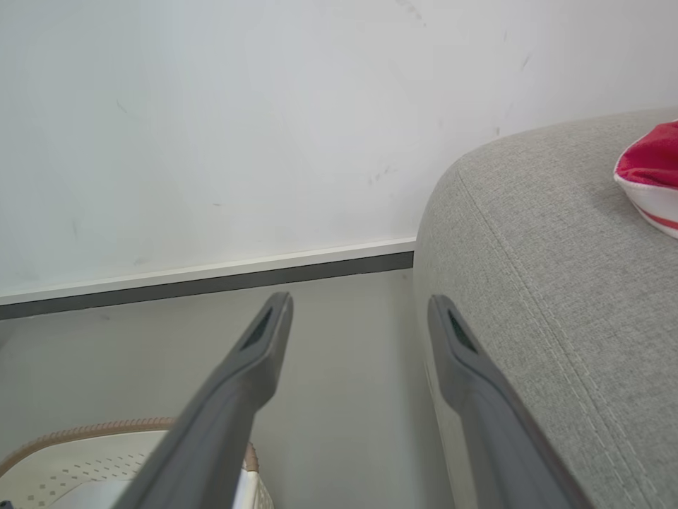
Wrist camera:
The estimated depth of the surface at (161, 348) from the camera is 25.5 inches.
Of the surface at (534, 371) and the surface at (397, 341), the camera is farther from the surface at (397, 341).
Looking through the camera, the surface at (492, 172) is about 10.7 inches away.
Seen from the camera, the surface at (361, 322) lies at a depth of 24.1 inches.
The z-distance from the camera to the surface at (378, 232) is 25.6 inches.
